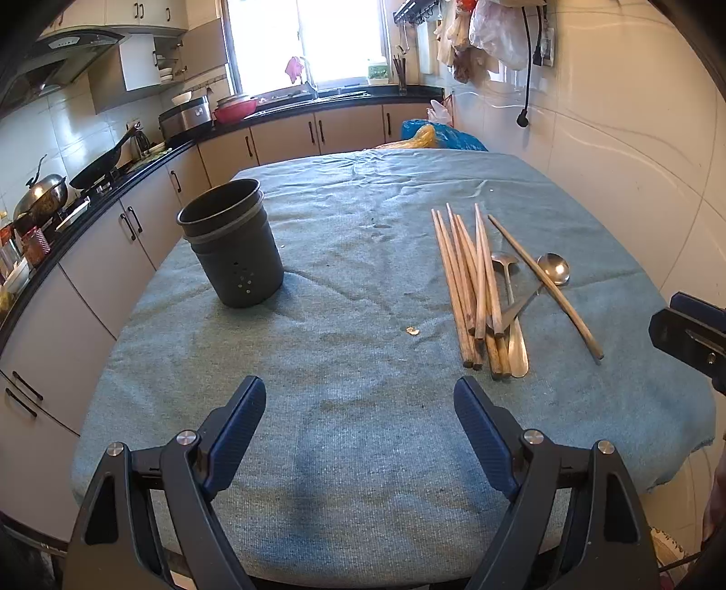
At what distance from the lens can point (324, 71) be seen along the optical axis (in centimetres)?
148.0

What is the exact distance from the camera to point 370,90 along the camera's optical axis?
1.480 m

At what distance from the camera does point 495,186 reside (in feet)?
1.348

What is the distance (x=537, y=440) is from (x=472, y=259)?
23.2cm

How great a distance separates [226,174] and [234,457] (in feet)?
5.767

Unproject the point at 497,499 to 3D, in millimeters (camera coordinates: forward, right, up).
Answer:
(119, 80, -114)

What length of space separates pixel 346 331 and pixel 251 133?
1.540 meters

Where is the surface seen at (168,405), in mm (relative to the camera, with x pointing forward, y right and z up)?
(177, -158, -83)

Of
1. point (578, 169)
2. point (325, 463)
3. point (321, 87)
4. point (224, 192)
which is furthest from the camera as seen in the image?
point (321, 87)

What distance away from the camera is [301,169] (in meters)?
0.526

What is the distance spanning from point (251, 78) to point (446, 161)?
77.51 inches

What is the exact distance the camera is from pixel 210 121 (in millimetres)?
1228

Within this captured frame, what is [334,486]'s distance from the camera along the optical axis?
13.7 centimetres

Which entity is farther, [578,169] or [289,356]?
[578,169]

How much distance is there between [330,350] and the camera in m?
0.211

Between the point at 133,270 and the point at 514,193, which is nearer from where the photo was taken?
the point at 514,193

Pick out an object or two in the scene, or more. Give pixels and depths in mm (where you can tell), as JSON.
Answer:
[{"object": "blue-green cloth", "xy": [363, 431], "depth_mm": 163}, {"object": "kitchen counter", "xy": [113, 181]}, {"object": "dark grey utensil holder", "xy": [233, 245], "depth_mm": 204}, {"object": "white wall", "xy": [635, 181]}, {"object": "small pale crumb", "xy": [412, 331], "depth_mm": 217}]

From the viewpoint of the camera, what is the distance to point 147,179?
86.9 cm
